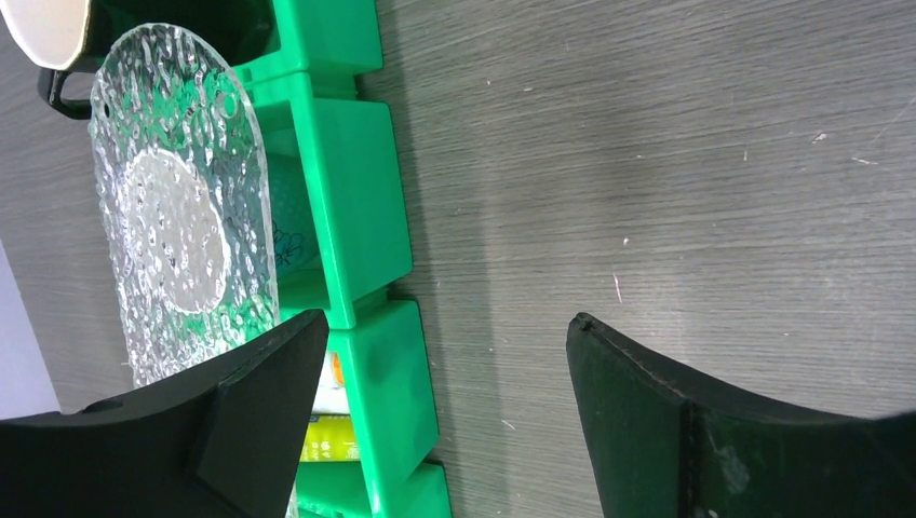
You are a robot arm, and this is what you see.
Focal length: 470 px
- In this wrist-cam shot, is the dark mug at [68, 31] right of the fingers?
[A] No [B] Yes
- [A] No
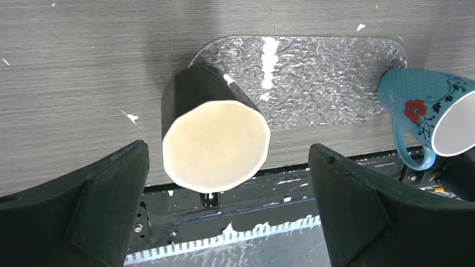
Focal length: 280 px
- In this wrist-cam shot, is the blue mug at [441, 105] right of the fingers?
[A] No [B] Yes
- [B] Yes
